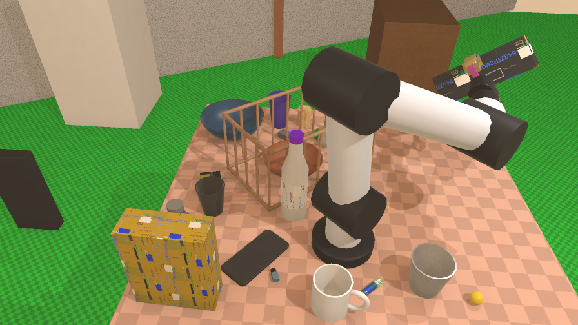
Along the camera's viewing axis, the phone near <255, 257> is 86.2 centimetres out.
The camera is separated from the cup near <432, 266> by 82.8 centimetres.
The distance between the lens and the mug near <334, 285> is 80.3 centimetres.
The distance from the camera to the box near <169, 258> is 68.3 centimetres.
